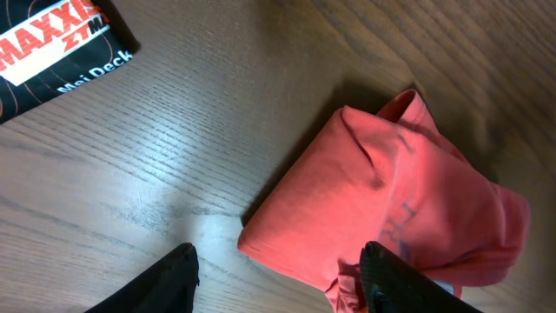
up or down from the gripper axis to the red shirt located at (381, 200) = Down.
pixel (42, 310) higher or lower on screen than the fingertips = Lower.
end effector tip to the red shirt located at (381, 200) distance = 0.161 m.
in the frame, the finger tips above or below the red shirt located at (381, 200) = Below.
